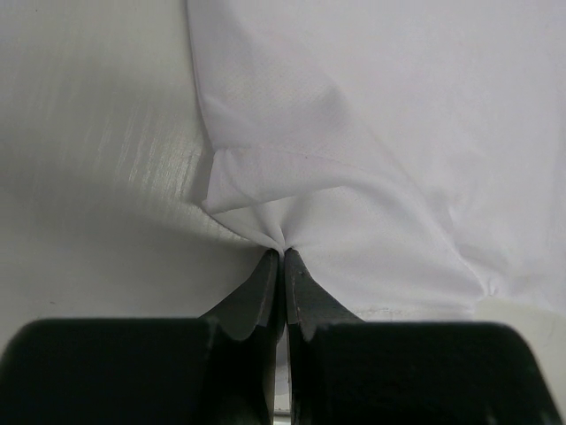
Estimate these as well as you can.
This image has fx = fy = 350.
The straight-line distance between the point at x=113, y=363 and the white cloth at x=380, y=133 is 16 centimetres.
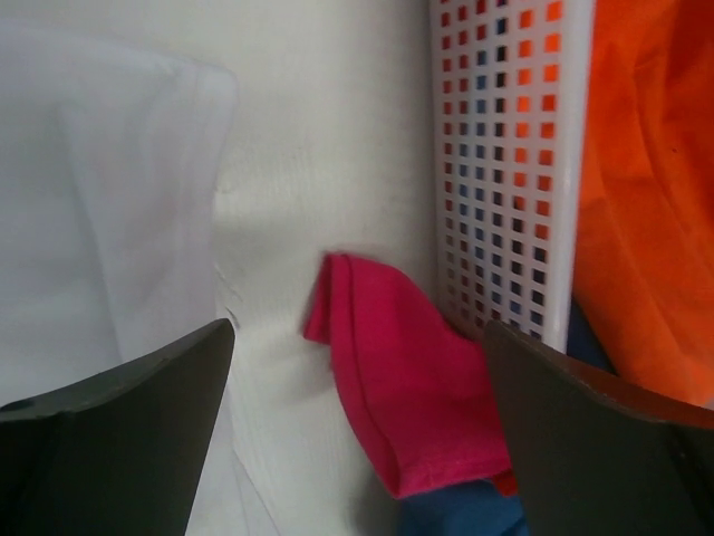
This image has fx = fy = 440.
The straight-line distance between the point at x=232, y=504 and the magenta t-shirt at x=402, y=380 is 12 centimetres.
